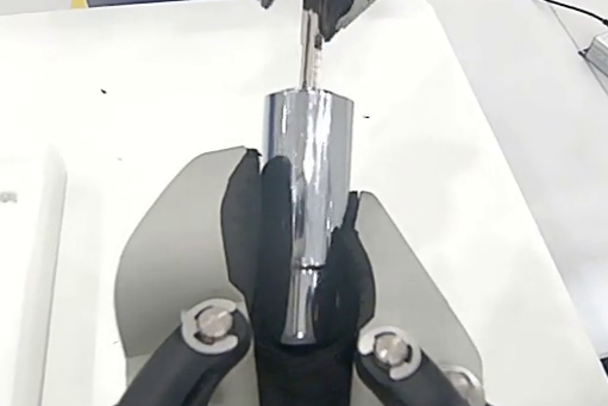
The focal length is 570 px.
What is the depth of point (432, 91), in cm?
56.0
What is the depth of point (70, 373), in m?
0.383
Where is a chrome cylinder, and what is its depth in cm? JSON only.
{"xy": [308, 127], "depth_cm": 11.4}
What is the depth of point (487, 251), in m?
0.449
